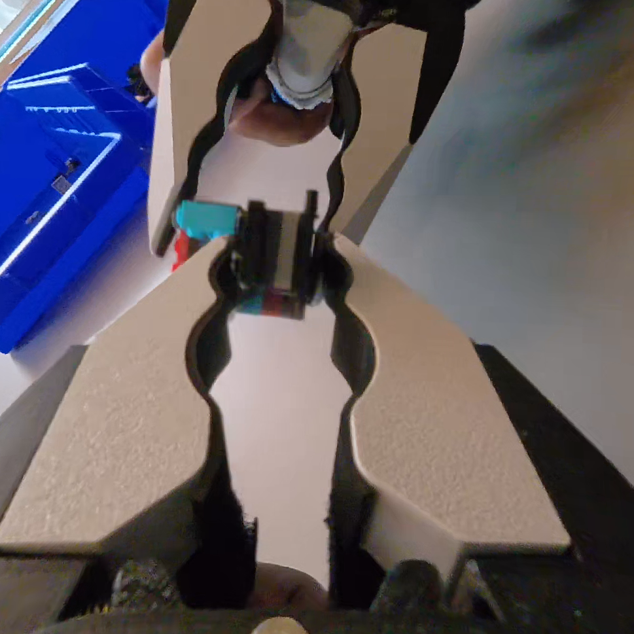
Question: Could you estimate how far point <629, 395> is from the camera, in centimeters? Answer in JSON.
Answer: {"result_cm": 16.5}

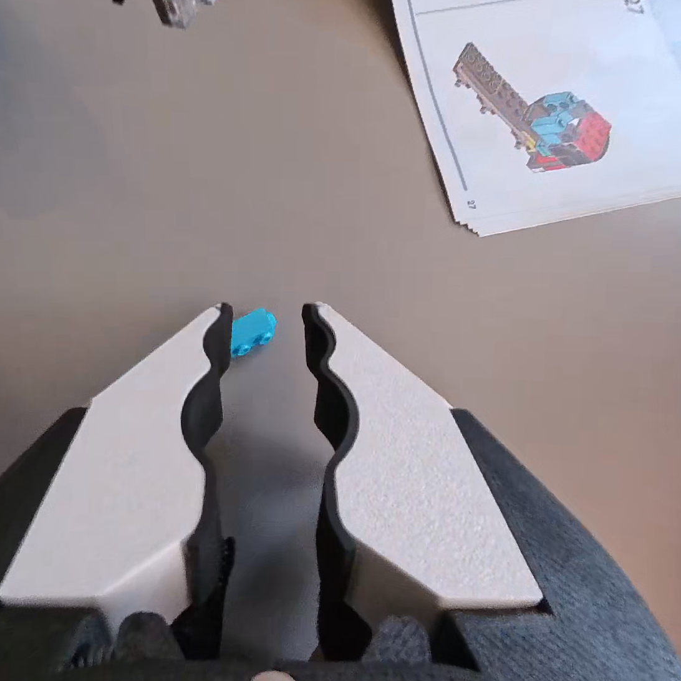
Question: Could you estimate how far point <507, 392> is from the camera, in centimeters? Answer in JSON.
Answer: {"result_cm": 16.8}

